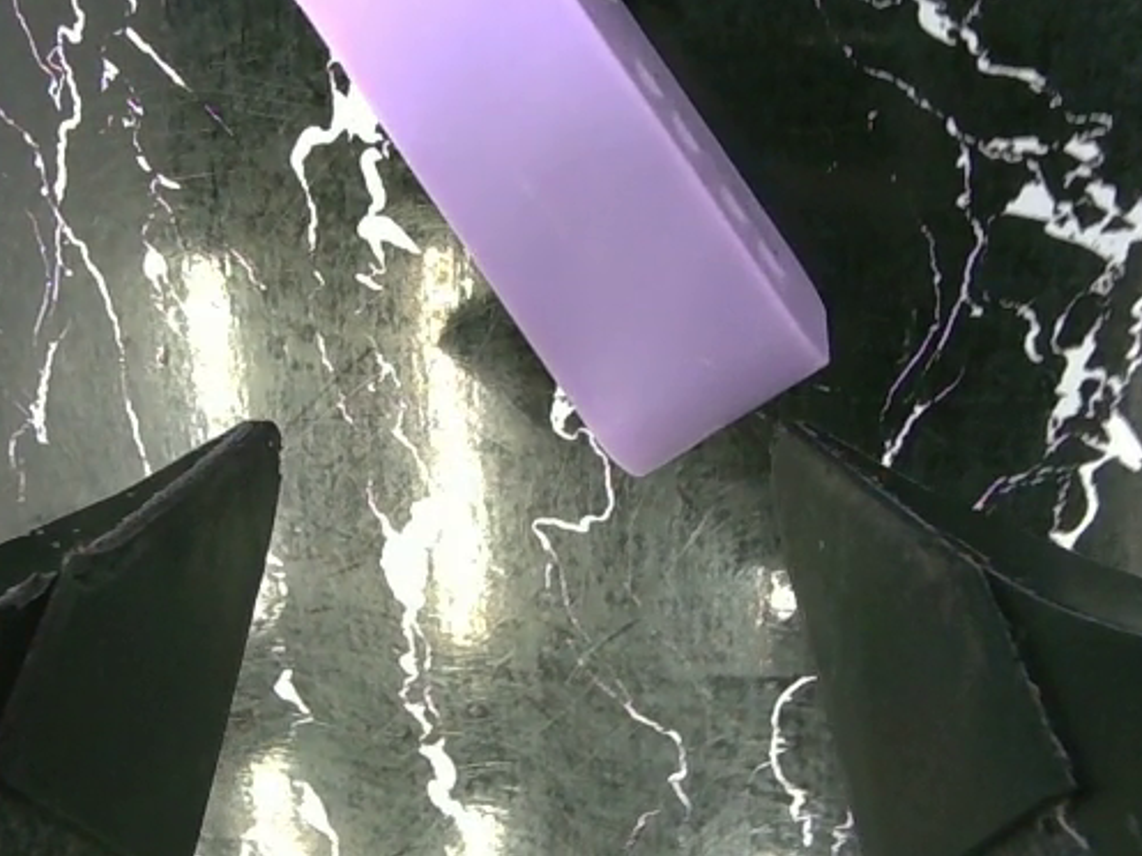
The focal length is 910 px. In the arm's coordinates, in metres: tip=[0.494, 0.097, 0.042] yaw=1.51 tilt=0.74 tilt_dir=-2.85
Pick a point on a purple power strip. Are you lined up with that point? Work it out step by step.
Purple power strip: pixel (509, 74)
Going straight down, the gripper lands at: (568, 399)
Gap right in the picture ≈ 0.007 m (measured in the arm's xy plane; from this camera angle, the point appears left of the landing spot)
Gap up in the picture ≈ 0.057 m
Picture right, in the arm's axes = (cos(yaw), sin(yaw)) = (cos(1.51), sin(1.51)) = (0.061, 0.998)
Picture up, in the arm's axes = (-sin(yaw), cos(yaw)) = (-0.998, 0.061)
Move = gap right * picture right + gap up * picture up = 0.007 * (0.061, 0.998) + 0.057 * (-0.998, 0.061) = (-0.056, 0.010) m
Goal = tip + move = (0.494, 0.097) + (-0.056, 0.010) = (0.438, 0.107) m
Distance to move = sqrt((-0.056)^2 + 0.010^2) = 0.057 m
Lined up (within 0.02 m)? 0.057 >= 0.02, so no
